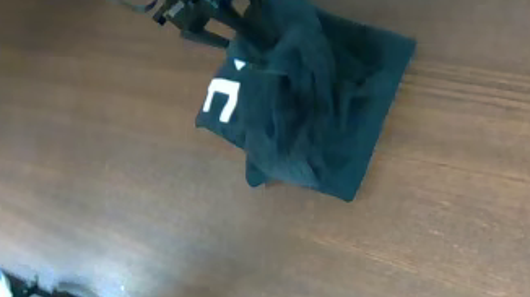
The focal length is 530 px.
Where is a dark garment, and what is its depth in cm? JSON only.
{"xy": [319, 83], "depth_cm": 54.4}
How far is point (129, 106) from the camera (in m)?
0.694
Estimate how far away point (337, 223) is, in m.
0.522
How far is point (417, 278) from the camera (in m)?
0.474
